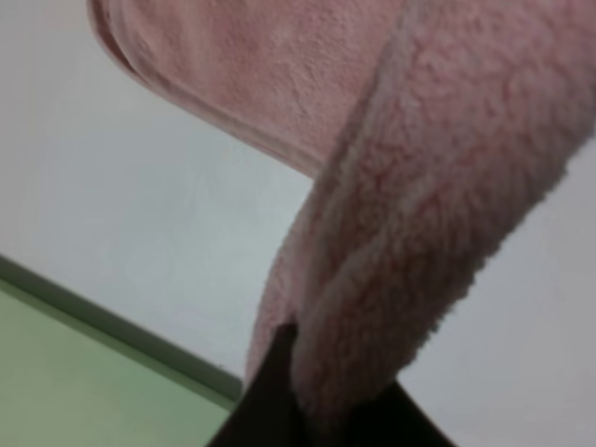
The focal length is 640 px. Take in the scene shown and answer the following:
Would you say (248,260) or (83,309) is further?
(83,309)

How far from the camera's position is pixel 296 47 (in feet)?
0.80

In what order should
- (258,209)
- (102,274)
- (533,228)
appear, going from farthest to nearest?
(102,274) > (258,209) > (533,228)

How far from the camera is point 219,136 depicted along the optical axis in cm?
27.2

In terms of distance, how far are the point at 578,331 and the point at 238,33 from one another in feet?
0.57

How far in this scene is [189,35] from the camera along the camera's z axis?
25.5 cm

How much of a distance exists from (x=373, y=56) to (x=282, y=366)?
0.549 feet

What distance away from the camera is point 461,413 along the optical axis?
0.923 feet

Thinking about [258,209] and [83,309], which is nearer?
[258,209]

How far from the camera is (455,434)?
286mm

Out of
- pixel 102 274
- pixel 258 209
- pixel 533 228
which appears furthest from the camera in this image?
pixel 102 274

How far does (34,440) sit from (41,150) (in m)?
0.19

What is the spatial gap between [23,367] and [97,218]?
11.5 centimetres

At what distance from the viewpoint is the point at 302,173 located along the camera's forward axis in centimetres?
26.4

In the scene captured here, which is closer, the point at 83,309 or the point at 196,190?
the point at 196,190

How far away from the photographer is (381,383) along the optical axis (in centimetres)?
9.2

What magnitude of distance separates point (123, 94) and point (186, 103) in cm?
3.2

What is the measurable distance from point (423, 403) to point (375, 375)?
20.7 cm

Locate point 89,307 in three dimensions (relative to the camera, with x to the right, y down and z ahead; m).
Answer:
(-0.108, 0.044, 0.331)

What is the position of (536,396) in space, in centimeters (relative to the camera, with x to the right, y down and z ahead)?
(9.7, 7.0, 26.6)

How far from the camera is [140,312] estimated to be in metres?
0.32

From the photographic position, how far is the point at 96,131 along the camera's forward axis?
11.51 inches

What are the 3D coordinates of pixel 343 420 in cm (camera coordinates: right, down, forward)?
(0.6, 2.7, 8.9)
